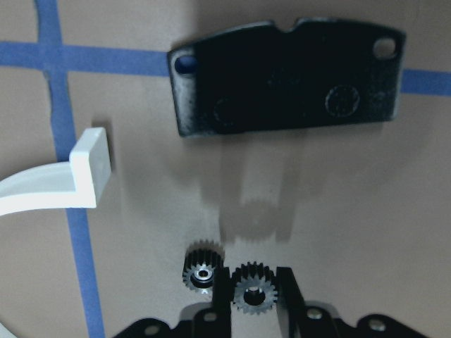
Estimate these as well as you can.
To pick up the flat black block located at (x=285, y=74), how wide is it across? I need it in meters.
0.037
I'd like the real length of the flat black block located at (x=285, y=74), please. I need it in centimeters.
8.9
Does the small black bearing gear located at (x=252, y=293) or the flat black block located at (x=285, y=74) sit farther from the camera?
small black bearing gear
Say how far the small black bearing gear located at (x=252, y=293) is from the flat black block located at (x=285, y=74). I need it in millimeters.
95
